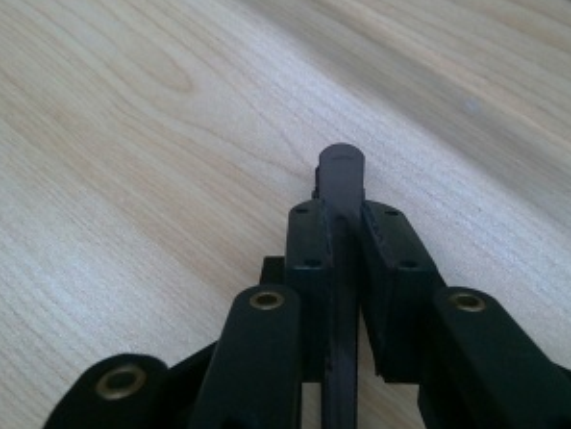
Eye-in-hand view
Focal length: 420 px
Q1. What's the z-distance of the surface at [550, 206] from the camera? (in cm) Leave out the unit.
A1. 11.6

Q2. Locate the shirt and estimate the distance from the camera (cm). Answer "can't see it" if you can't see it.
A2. can't see it

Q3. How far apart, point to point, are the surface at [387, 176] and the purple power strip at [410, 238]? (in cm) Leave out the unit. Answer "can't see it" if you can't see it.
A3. can't see it

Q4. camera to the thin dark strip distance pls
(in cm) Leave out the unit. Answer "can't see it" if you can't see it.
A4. 9.6

